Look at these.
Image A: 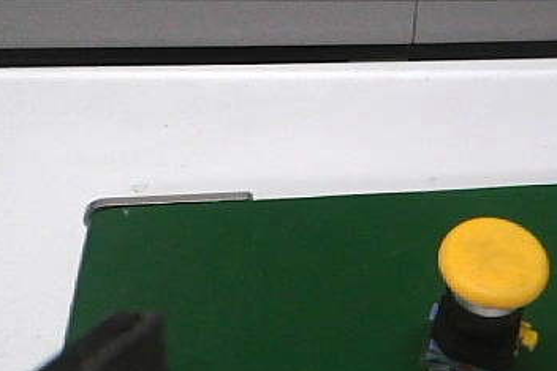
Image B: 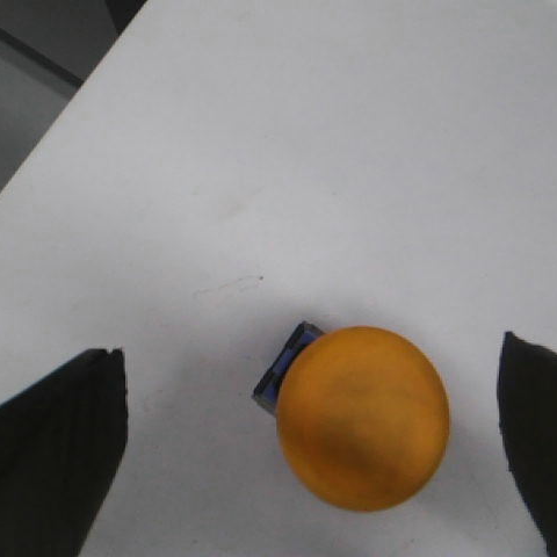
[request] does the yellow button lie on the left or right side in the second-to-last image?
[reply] right
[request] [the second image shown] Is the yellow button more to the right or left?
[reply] right
